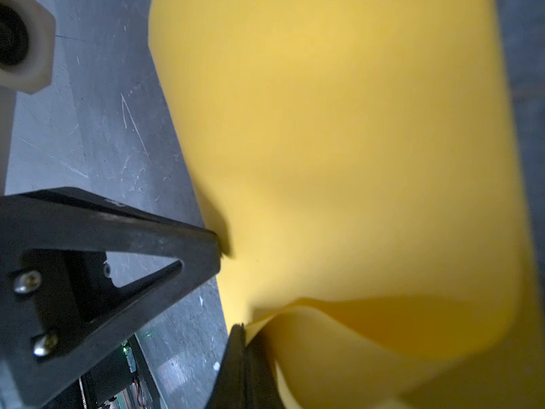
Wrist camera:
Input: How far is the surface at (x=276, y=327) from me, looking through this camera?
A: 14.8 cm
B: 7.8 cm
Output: B: 7.8 cm
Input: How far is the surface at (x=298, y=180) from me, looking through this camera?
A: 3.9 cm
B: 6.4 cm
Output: B: 6.4 cm
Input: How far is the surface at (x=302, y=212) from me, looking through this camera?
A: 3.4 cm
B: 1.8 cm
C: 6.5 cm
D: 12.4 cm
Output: C: 6.5 cm
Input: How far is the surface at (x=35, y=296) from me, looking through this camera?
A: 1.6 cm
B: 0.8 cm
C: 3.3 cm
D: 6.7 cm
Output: D: 6.7 cm
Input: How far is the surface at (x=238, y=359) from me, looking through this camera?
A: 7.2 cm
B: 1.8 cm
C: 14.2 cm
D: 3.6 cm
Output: A: 7.2 cm
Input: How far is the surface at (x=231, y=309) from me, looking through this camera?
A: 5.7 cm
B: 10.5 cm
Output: B: 10.5 cm
